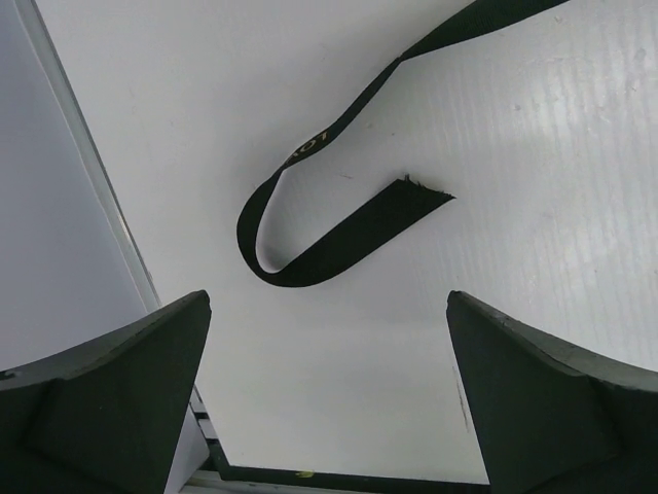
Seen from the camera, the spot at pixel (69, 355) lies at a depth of 9 centimetres.
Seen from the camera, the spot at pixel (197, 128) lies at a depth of 25 centimetres.
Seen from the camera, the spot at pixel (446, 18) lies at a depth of 18 centimetres.
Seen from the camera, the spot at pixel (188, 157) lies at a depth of 26 centimetres.
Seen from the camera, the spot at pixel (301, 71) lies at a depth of 21 centimetres.
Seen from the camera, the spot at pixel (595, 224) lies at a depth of 19 centimetres.
